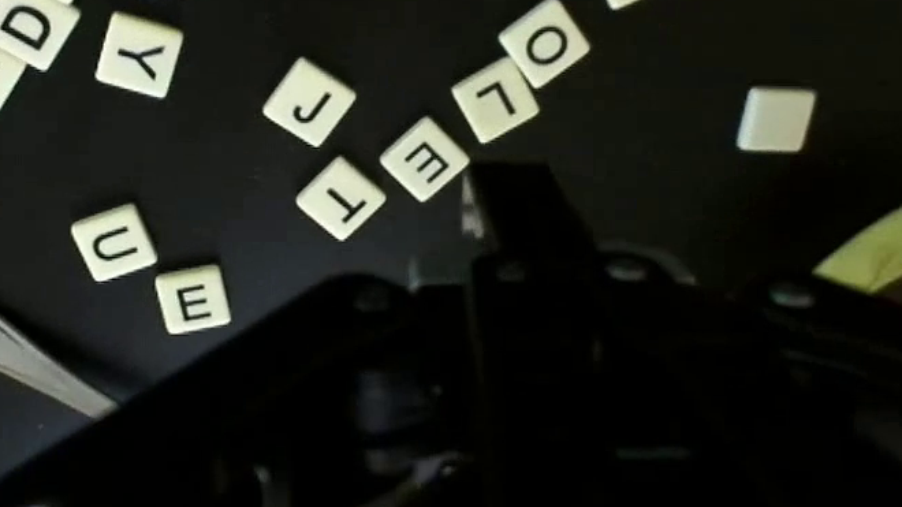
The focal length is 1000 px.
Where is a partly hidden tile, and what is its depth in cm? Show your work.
Pixel: (309, 101)
Edge pixels: (289, 132), (329, 74)
Span in pixels = √((329 - 289)² + (132 - 74)²) = 70 px
True span ≈ 2.0 cm
Depth = focal length × true span / span in pixels = 1000 × 2.0 / 70 = 28.6 cm
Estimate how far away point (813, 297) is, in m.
0.12
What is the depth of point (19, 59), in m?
0.26
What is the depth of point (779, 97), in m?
0.29
